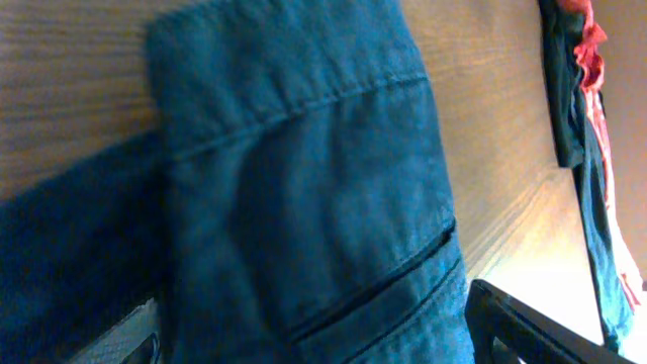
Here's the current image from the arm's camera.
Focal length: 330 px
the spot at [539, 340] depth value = 6.4 centimetres
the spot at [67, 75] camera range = 10.4 centimetres
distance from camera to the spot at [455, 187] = 26.5 centimetres
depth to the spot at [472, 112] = 30.4 centimetres
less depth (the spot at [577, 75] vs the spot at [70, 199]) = The spot at [70, 199]
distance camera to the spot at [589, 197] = 55.8 centimetres
